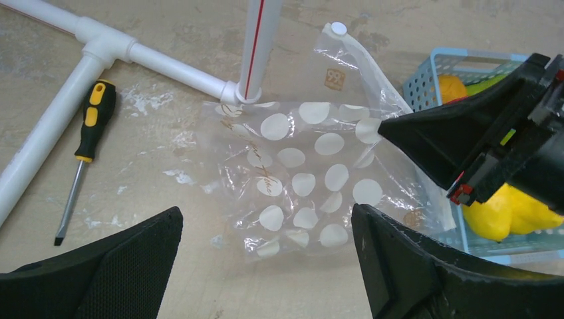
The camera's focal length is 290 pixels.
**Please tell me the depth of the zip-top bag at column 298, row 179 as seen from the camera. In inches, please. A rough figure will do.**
About 13 inches.

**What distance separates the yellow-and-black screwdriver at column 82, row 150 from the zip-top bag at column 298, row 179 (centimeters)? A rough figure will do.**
About 26 centimeters.

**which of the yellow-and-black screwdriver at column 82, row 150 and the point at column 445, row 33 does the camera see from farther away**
The point at column 445, row 33.

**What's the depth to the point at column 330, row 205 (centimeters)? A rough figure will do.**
About 32 centimeters.

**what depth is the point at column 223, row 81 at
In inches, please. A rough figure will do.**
About 15 inches.

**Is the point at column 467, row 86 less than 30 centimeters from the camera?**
No.

